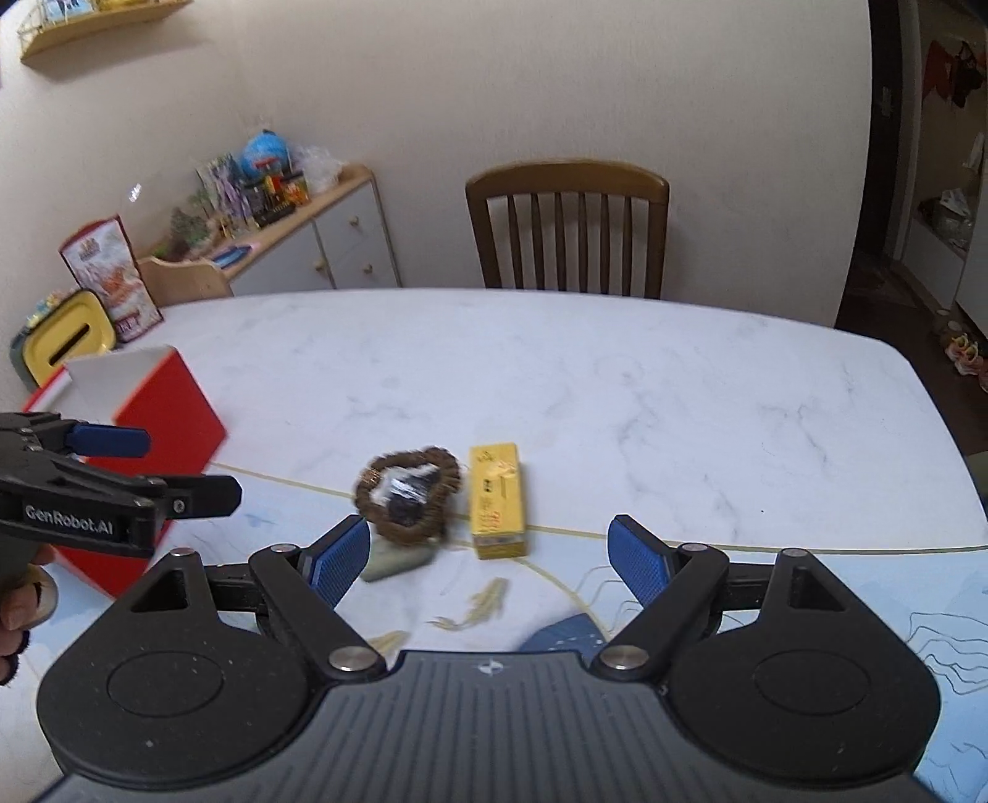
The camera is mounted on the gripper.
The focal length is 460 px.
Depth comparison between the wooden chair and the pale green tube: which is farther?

As for the wooden chair and the pale green tube, the farther away is the wooden chair.

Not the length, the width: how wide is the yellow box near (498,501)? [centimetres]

The real width of the yellow box near (498,501) is roughly 3.4 cm.

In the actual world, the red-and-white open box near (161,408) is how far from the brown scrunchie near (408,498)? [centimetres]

The Euclidean distance from the red-and-white open box near (161,408) to the brown scrunchie measures 23.6 cm.

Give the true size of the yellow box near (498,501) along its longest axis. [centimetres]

Lengthwise, the yellow box near (498,501) comes in at around 7.5 cm.

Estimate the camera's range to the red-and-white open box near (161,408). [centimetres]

In this image, the depth of the red-and-white open box near (161,408) is roughly 32.0 cm.

